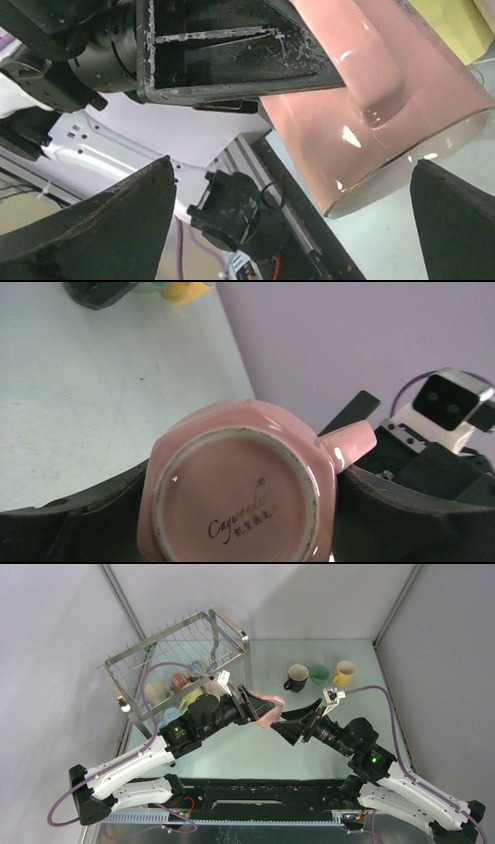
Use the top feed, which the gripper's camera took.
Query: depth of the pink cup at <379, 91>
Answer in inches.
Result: 4.8 in
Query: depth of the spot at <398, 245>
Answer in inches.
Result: 18.9 in
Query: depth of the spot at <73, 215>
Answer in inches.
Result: 4.0 in
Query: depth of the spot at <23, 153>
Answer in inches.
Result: 20.5 in
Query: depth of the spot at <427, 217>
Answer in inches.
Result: 5.0 in
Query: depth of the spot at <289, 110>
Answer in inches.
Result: 6.3 in
